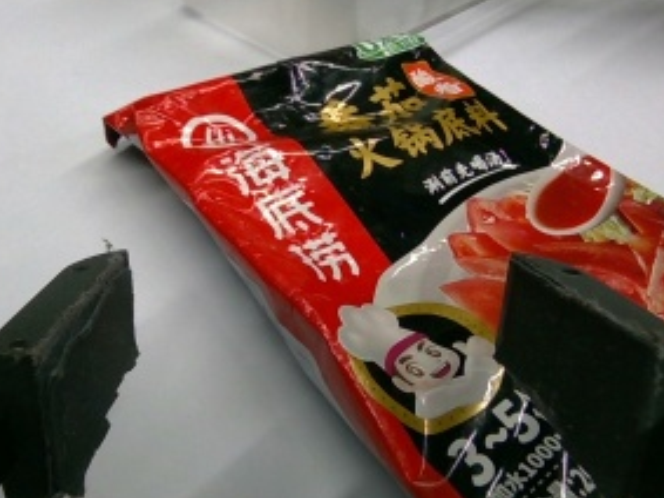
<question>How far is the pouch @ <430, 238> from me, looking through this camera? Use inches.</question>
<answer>6.5 in</answer>
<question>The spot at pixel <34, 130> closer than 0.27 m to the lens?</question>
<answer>Yes</answer>
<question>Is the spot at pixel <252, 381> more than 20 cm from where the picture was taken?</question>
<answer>No</answer>
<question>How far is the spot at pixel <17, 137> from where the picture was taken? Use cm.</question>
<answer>21.0 cm</answer>
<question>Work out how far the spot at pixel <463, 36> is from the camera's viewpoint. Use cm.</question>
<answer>32.2 cm</answer>
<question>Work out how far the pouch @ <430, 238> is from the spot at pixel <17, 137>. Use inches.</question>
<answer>7.2 in</answer>
